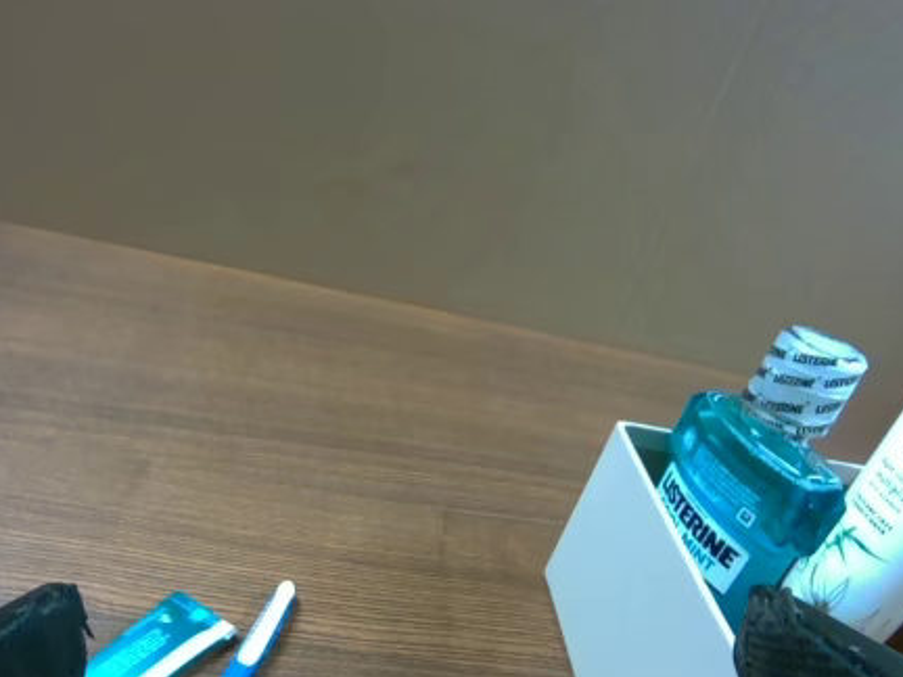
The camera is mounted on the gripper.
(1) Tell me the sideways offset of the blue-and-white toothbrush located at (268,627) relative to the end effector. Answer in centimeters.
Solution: Left by 6.0 centimeters
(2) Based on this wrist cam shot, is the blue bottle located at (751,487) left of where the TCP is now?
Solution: No
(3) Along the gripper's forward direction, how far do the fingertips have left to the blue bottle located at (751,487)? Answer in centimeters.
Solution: Roughly 13.9 centimeters
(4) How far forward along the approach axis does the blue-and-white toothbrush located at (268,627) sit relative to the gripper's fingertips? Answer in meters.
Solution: Roughly 0.134 meters
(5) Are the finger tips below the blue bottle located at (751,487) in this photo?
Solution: Yes
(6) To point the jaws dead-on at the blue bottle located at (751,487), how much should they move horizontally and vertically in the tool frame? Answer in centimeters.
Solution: Right by 12.7 centimeters / down by 7.7 centimeters
